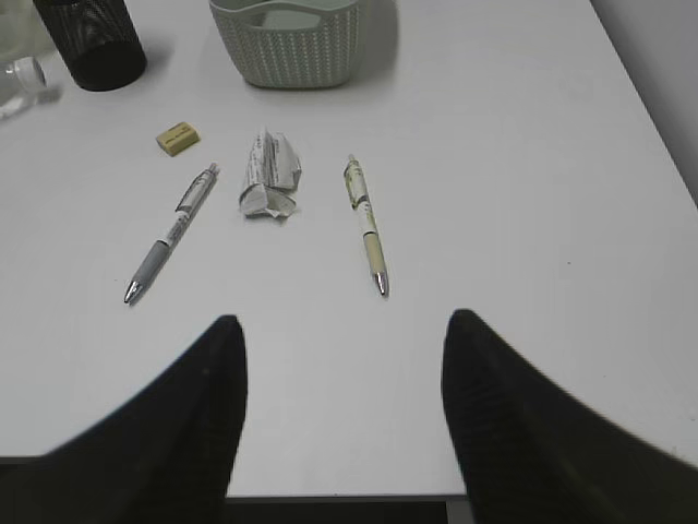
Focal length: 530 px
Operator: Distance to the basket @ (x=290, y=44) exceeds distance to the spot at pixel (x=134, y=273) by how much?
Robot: About 7.2 cm further away.
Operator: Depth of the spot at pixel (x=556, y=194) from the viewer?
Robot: About 44.5 cm.
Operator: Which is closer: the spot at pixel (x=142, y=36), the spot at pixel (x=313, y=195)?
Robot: The spot at pixel (x=313, y=195) is closer.
